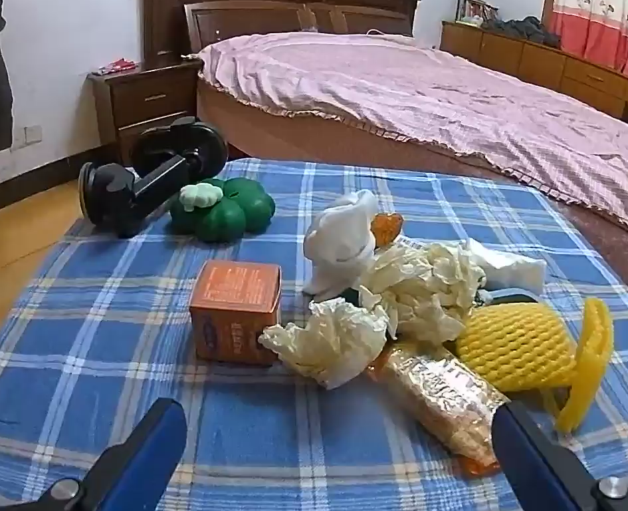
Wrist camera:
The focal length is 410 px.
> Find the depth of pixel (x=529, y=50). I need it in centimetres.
262.2 cm.
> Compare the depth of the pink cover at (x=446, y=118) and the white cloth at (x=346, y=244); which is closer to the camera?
The white cloth.
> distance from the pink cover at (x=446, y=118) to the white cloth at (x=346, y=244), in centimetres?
91.4 cm.
